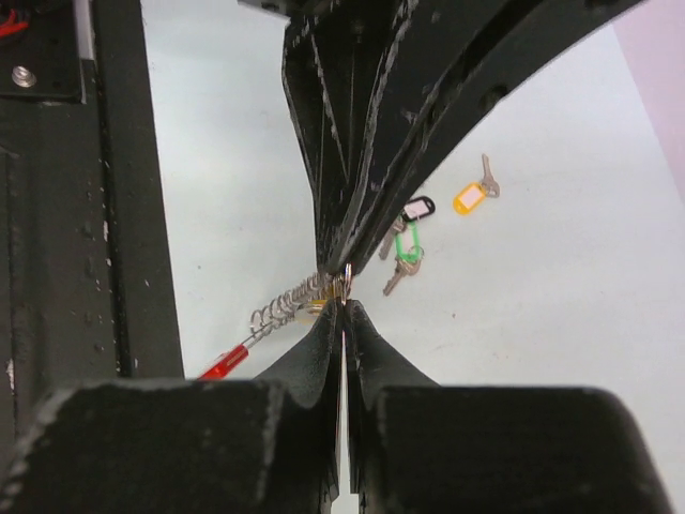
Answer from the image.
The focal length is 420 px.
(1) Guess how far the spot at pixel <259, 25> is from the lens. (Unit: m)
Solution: 0.417 m.
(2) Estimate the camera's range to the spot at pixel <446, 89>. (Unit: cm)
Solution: 11.1 cm.
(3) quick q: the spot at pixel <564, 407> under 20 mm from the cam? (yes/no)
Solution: No.
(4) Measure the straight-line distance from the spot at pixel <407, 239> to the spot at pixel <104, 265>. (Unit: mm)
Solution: 260 mm.
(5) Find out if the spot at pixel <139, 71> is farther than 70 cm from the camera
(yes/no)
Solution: No.
